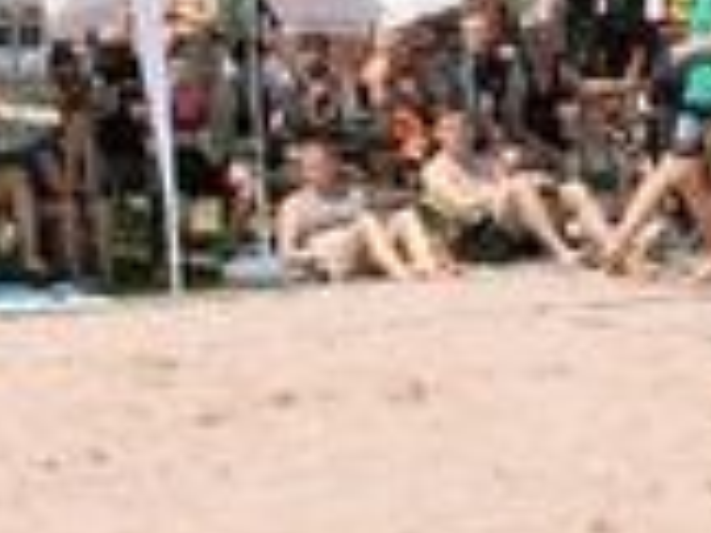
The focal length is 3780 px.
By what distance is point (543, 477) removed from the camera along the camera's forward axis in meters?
8.77

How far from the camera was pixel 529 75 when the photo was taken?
1706 cm

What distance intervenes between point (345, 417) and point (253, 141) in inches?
250

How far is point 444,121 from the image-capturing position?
1536 centimetres

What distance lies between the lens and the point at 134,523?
8368 millimetres

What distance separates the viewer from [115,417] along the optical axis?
401 inches

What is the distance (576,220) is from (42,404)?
15.8ft

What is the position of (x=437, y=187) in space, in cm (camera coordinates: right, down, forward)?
(32, -31, 1499)

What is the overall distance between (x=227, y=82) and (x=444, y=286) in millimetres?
3017

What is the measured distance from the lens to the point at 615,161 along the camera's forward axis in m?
16.4

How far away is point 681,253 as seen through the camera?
49.4ft

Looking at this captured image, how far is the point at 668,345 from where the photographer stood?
11423 millimetres

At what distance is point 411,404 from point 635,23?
7.71m

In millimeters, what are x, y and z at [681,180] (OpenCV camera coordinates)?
(1152, -304, 13429)

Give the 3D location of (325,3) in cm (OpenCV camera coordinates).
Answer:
(-19, -171, 2478)

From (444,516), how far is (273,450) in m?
1.22

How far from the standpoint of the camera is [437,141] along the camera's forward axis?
50.8 ft

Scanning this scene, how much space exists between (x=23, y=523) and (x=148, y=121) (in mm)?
7282

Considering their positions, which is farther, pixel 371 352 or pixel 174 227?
pixel 174 227
